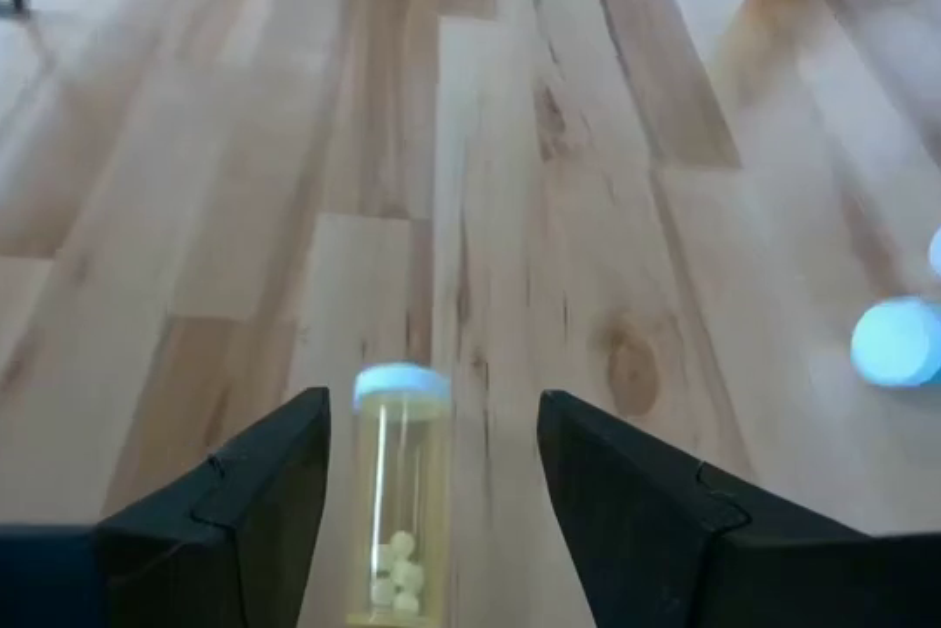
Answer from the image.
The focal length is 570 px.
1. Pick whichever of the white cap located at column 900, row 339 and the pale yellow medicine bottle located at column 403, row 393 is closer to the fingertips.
Go with the pale yellow medicine bottle.
